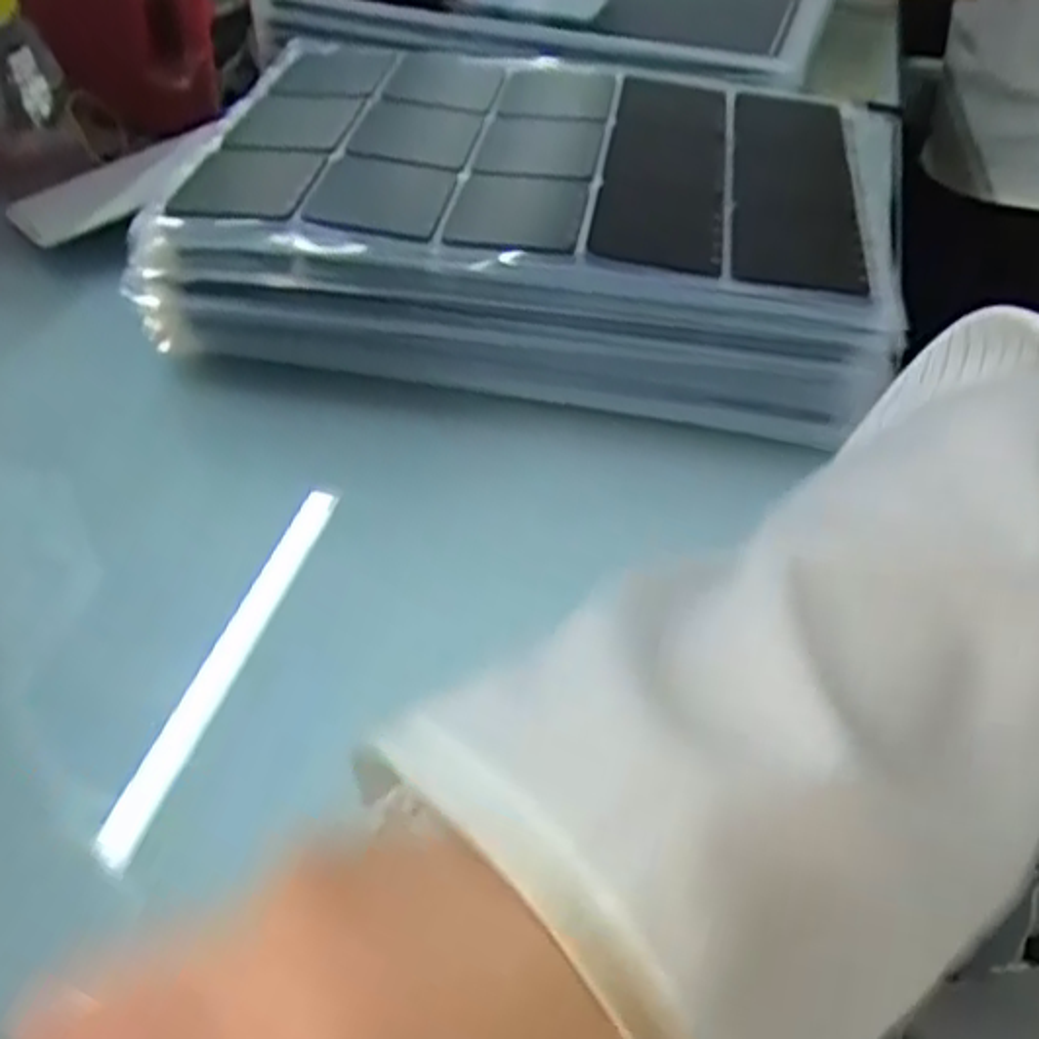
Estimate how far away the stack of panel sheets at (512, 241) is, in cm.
47.2
